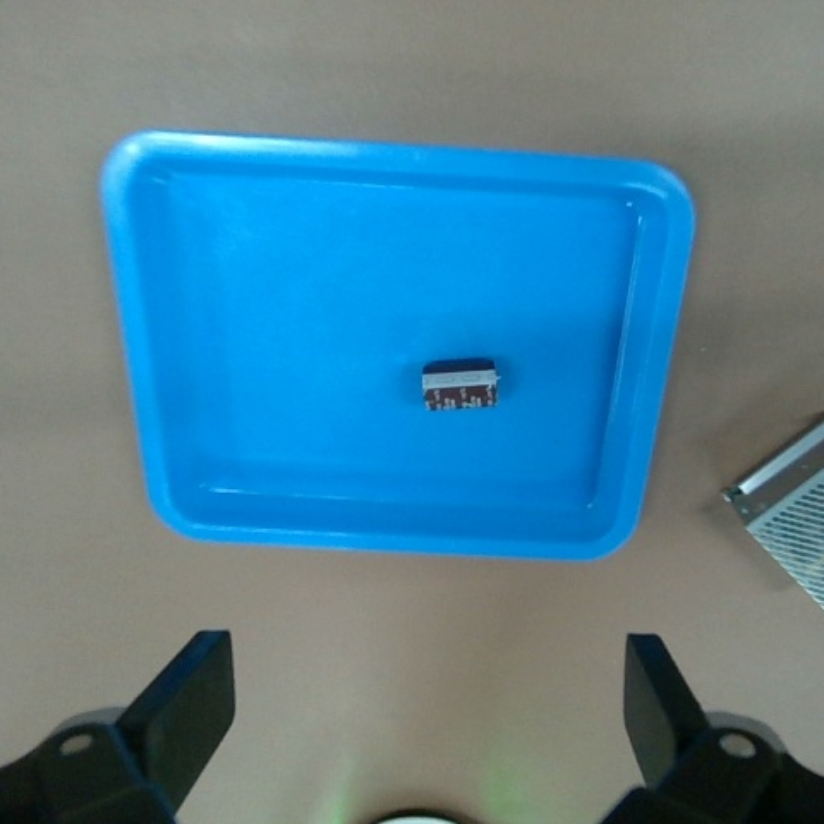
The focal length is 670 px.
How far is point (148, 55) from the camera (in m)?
0.36
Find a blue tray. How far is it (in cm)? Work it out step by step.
Position in the image: (296, 275)
Opposite edges: (123, 332), (667, 363)
Size in the image = √((667 - 123)² + (363 - 332)²) = 545 px
Physical size ≈ 33.6 cm
Depth = focal length · physical size / size in the image = 670 · 33.6 / 545 = 41.3 cm
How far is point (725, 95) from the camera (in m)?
0.38
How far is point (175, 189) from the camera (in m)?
0.39
